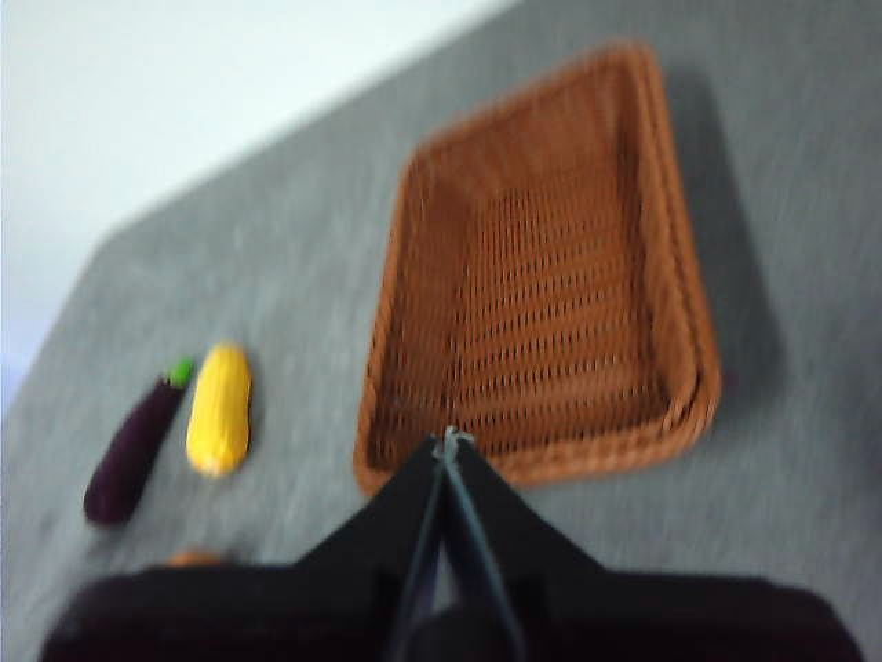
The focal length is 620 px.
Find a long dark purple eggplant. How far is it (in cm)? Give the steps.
Pixel: (120, 476)
Edge pixels: (100, 523), (164, 375)
Size in the image = √((164 − 100)² + (523 − 375)²) = 161 px
Real size ≈ 14.5 cm
Distance = focal length × real size / size in the image = 620 × 14.5 / 161 = 55.8 cm
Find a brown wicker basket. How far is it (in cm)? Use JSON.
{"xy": [543, 323], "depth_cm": 37.5}
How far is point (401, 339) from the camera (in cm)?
37.8
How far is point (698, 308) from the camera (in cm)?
26.6
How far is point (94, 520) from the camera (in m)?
0.535
